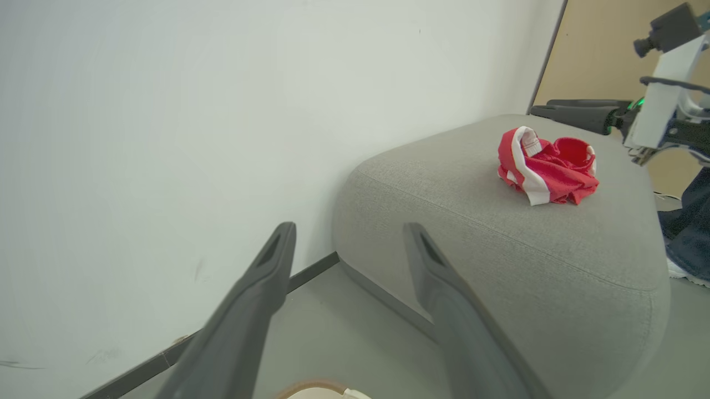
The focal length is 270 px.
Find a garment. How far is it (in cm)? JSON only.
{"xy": [546, 168], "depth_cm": 39.7}
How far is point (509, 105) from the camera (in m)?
1.384
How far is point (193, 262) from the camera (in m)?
0.455
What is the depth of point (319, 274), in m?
0.729
